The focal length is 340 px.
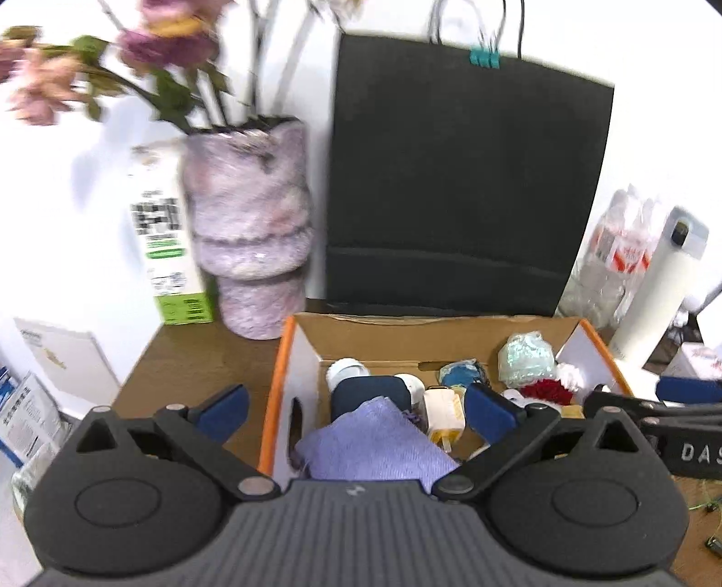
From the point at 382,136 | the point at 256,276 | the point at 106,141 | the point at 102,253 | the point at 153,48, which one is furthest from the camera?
the point at 102,253

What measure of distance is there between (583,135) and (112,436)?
1.178 feet

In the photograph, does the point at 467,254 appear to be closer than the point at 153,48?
No

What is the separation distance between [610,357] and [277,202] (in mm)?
369

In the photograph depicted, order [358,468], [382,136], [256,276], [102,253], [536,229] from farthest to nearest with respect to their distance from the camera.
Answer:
1. [102,253]
2. [256,276]
3. [536,229]
4. [382,136]
5. [358,468]

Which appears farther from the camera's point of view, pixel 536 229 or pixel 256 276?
pixel 256 276

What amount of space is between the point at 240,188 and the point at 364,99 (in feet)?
0.43

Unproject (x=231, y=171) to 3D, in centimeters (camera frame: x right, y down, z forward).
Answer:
(-11.2, -10.7, 26.8)

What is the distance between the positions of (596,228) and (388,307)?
32.5 cm

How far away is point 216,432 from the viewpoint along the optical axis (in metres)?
0.11

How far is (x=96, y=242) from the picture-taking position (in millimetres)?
458

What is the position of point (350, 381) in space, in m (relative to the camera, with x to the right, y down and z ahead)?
(-0.010, 0.082, 0.309)

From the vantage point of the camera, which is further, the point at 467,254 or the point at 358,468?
the point at 467,254

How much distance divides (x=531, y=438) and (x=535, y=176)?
26.5 centimetres

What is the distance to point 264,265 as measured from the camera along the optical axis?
0.32 meters

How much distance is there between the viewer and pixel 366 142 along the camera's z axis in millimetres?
267

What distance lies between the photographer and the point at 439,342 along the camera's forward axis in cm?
34.5

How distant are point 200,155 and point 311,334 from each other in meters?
0.20

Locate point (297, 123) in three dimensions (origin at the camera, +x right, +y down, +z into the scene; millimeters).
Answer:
(-58, -158, 285)

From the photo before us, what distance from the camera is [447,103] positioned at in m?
0.25

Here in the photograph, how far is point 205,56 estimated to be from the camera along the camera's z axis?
17.3cm

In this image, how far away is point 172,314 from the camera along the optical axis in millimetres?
395

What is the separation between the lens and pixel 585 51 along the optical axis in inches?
10.13
